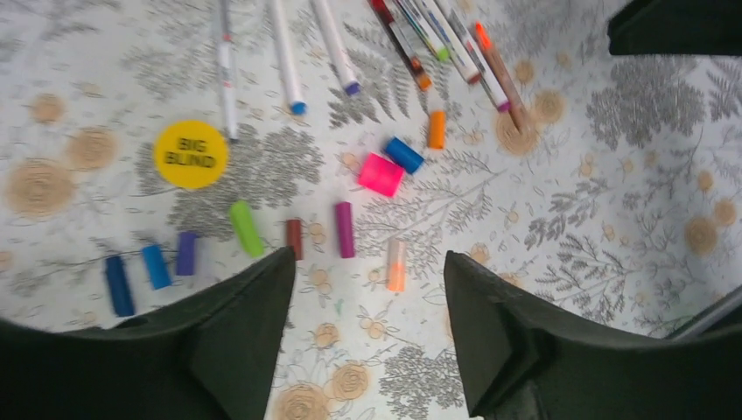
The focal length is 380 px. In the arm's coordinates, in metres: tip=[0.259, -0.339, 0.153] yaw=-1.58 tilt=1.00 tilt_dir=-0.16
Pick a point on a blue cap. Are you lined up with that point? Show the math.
Blue cap: at (397, 150)
Going straight down, the gripper lands at: (326, 257)
Error right in the image ≈ 0.051 m
Error up in the image ≈ 0.083 m
Image right, in the arm's axes = (cos(yaw), sin(yaw)) = (cos(-1.58), sin(-1.58)) = (-0.009, -1.000)
Image up, in the arm's axes = (-sin(yaw), cos(yaw)) = (1.000, -0.009)
Move = error right × image right + error up × image up = 0.051 × (-0.009, -1.000) + 0.083 × (1.000, -0.009) = (0.083, -0.052) m
New position = tip + move = (0.259, -0.339) + (0.083, -0.052) = (0.342, -0.391) m
Length of the move = √(0.083² + (-0.052)²) = 0.098 m
Lined up (within 0.02 m)? 0.098 ≥ 0.02, so no
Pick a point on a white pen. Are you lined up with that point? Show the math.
White pen: at (333, 41)
Going straight down, the gripper lands at: (326, 257)
Error right in the image ≈ 0.000 m
Error up in the image ≈ 0.170 m
Image right, in the arm's axes = (cos(yaw), sin(yaw)) = (cos(-1.58), sin(-1.58)) = (-0.009, -1.000)
Image up, in the arm's axes = (-sin(yaw), cos(yaw)) = (1.000, -0.009)
Move = error right × image right + error up × image up = 0.000 × (-0.009, -1.000) + 0.170 × (1.000, -0.009) = (0.170, -0.002) m
New position = tip + move = (0.259, -0.339) + (0.170, -0.002) = (0.429, -0.341) m
Length of the move = √(0.170² + (-0.002)²) = 0.170 m
Lined up (within 0.02 m)? 0.170 ≥ 0.02, so no
